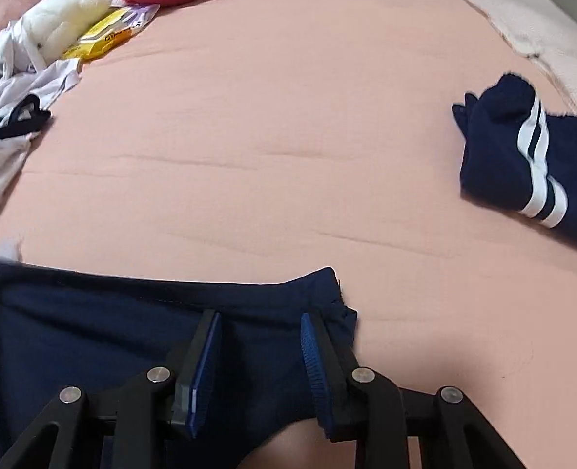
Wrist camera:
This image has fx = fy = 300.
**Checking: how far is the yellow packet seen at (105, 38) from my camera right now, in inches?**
11.2 inches

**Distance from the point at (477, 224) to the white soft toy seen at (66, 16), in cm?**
53.9 centimetres

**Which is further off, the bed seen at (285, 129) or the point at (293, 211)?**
The bed seen at (285, 129)

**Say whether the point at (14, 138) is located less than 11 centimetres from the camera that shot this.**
No

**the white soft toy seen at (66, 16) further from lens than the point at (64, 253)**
Yes

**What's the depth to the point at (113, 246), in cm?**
15.0 centimetres

